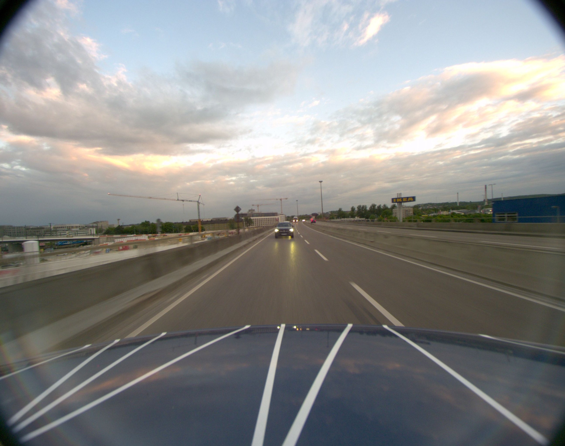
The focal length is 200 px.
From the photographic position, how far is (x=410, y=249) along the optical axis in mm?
8827

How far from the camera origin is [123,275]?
165 inches

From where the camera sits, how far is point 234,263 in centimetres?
830

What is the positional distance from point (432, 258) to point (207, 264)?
27.3ft

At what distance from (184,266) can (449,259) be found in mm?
8910

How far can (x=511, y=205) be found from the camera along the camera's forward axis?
45.5 metres

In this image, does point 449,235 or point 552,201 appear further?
point 552,201

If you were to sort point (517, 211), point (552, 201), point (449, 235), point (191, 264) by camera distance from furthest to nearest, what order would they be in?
point (517, 211)
point (552, 201)
point (449, 235)
point (191, 264)

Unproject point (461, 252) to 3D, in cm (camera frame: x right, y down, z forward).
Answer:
(567, 86, 632)

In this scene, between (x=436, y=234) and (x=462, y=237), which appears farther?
(x=436, y=234)

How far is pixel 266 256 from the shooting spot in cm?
975

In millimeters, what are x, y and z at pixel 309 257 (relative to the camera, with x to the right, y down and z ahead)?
(1197, 1479, 9082)

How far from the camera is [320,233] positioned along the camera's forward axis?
25688 millimetres

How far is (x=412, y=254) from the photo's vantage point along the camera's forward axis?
8378mm

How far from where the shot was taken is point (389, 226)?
93.2 feet

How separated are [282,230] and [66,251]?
1777 centimetres

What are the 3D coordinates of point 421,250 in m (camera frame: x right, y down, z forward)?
(5.65, 1.02, 8.13)

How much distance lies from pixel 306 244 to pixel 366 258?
5882mm

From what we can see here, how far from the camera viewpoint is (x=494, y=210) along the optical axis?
48753 millimetres

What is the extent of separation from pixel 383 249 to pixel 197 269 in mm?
8861

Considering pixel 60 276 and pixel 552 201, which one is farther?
pixel 552 201

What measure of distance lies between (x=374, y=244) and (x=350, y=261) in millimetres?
4867

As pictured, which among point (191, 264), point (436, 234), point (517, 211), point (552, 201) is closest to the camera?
point (191, 264)
